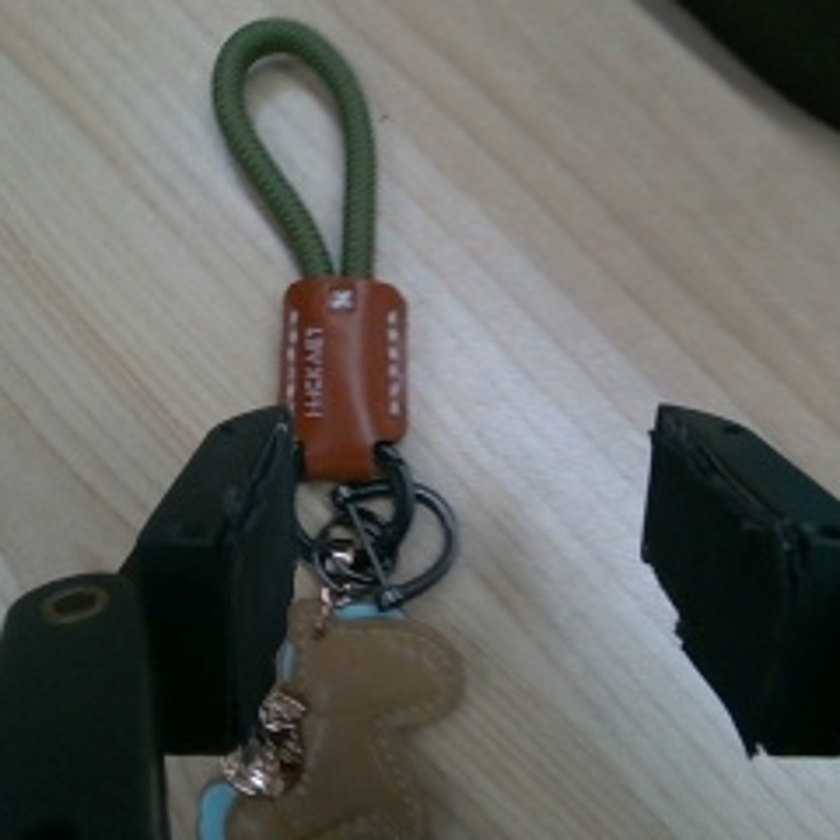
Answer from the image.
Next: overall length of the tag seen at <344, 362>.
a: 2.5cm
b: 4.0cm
b

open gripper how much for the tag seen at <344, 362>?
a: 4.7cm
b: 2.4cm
b

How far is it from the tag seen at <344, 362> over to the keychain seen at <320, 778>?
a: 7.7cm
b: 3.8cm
a

